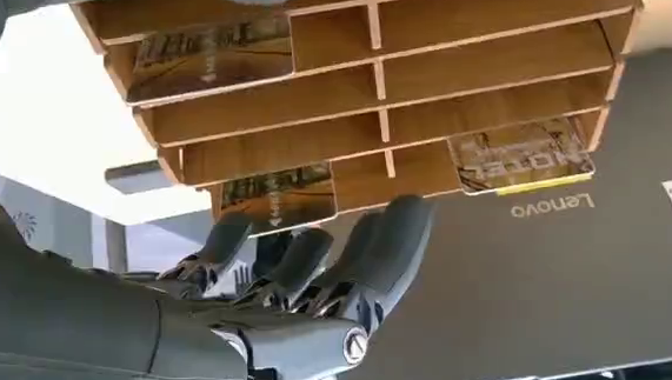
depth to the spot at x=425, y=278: 38 centimetres
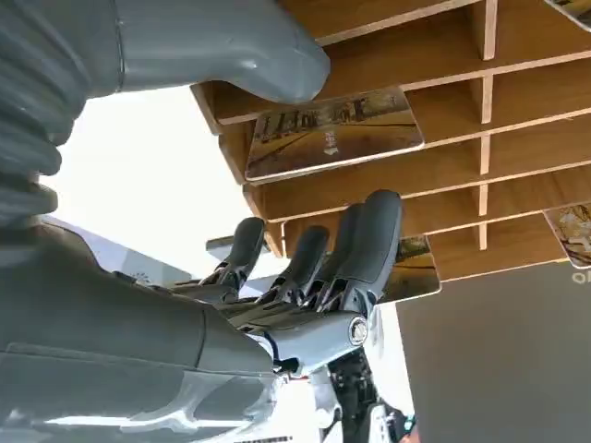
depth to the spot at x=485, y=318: 31 centimetres
